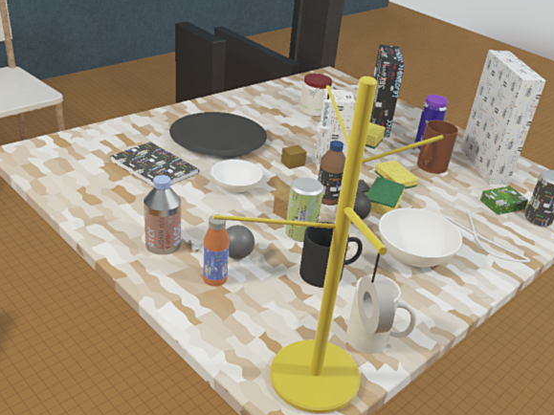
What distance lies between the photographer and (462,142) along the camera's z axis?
1.684 m

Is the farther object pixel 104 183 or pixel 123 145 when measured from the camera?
pixel 123 145

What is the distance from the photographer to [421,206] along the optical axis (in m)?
1.420

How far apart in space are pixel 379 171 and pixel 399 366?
63.6 cm

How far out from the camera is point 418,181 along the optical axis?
151.8 centimetres

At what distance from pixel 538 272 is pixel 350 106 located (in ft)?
1.841

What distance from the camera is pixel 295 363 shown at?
962mm

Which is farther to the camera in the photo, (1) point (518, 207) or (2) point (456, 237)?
(1) point (518, 207)

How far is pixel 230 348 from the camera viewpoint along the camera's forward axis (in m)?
0.997

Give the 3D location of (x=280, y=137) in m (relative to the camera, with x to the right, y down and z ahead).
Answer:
(0.011, -0.190, 1.650)

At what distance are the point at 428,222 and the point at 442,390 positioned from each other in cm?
101.9

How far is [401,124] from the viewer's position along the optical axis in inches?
70.60

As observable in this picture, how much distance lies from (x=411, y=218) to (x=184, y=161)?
556 mm

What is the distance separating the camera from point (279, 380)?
0.932m

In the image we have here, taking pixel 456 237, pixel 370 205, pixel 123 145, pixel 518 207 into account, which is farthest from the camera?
pixel 123 145

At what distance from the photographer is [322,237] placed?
3.864 feet

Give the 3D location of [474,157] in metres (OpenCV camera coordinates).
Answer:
(0.534, -0.137, 1.616)

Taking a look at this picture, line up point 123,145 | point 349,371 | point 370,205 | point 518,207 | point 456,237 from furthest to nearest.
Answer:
1. point 123,145
2. point 518,207
3. point 370,205
4. point 456,237
5. point 349,371

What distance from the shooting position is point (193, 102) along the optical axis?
1.779 meters

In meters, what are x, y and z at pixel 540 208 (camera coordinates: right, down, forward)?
(0.608, 0.003, 1.366)

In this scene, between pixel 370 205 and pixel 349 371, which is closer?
pixel 349 371

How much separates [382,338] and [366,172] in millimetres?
618

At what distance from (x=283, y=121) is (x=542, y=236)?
76.4 centimetres
